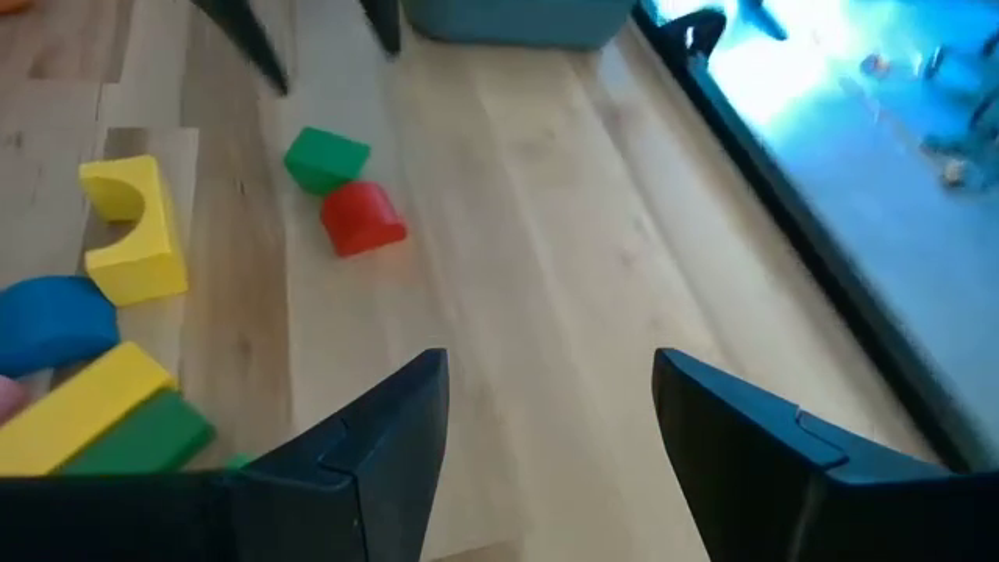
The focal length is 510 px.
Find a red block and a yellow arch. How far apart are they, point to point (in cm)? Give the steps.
Red block: at (362, 220), depth ≈ 25.6 cm
Yellow arch: at (136, 270), depth ≈ 20.9 cm
Gap across the image ≈ 8.6 cm
Depth gap = 25.6 - 20.9 = 4.7 cm
Total distance = √(gap across the image² + depth gap²) = √(8.6² + 4.7²) = 9.8 cm
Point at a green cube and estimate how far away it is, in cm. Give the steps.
Pixel: (328, 156)
Opposite edges: (288, 152), (359, 176)
Size in the image = √((359 - 288)² + (176 - 152)²) = 75 px
True size ≈ 4.0 cm
Distance = focal length × true size / size in the image = 510 × 4.0 / 75 = 27.2 cm
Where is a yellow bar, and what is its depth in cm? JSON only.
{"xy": [88, 405], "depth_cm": 18.3}
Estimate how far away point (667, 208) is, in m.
0.34
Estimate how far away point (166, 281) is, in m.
0.22
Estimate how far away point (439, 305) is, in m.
0.26
